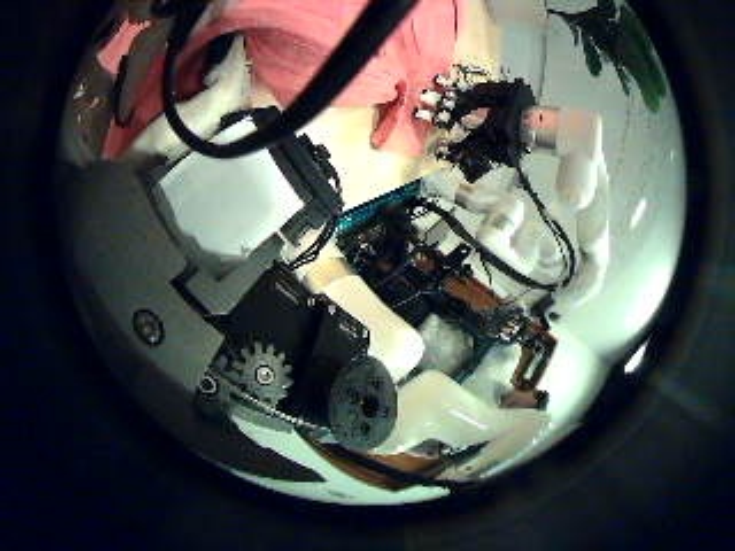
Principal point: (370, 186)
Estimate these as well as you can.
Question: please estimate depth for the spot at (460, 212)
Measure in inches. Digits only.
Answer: 55.7

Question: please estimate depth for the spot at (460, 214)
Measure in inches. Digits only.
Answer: 56.0

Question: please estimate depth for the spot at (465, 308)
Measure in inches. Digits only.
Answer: 22.3

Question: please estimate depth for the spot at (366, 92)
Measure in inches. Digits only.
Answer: 9.6

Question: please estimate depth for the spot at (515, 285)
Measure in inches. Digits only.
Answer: 41.9

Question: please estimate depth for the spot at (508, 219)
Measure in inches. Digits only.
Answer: 14.1

